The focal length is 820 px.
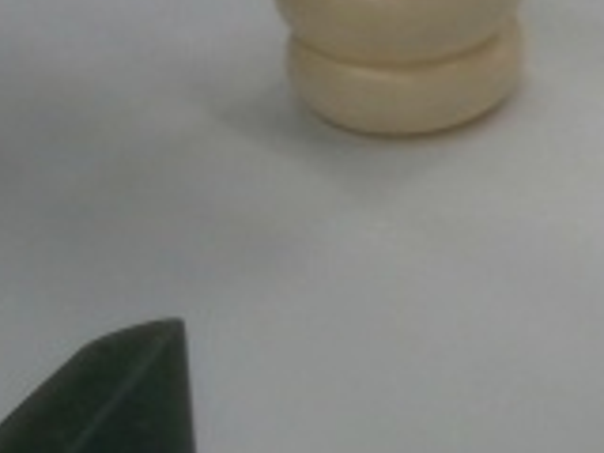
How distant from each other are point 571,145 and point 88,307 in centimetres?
19.2

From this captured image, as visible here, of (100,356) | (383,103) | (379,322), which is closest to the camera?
(100,356)

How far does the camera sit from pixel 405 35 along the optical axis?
307mm

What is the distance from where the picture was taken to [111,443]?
7.7 cm

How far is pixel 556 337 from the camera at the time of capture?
0.243 metres

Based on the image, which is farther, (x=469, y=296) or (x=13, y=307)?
(x=13, y=307)

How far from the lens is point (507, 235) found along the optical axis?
284mm

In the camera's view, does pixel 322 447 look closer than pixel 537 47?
Yes

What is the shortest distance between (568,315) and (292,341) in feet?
0.287

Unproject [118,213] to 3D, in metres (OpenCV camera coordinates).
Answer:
(-0.068, -0.004, 0.327)

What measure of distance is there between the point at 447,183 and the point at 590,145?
62mm

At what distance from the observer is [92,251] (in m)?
0.311

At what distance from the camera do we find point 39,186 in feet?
1.142

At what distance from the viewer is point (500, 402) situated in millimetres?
227

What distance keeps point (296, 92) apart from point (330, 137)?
0.088ft

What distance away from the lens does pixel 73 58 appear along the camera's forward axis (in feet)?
1.429

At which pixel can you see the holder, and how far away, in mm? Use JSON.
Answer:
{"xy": [402, 16], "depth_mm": 304}

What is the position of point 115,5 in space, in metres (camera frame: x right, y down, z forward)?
(-0.100, -0.120, 0.482)
